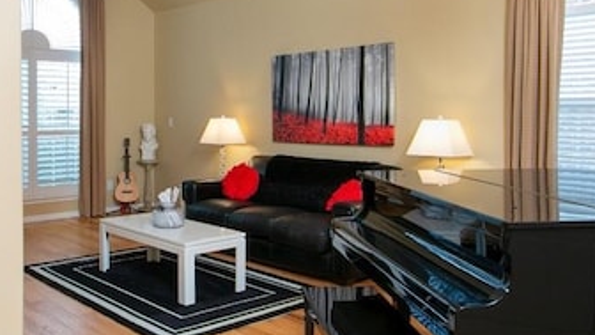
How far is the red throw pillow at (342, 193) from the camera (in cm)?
492.6
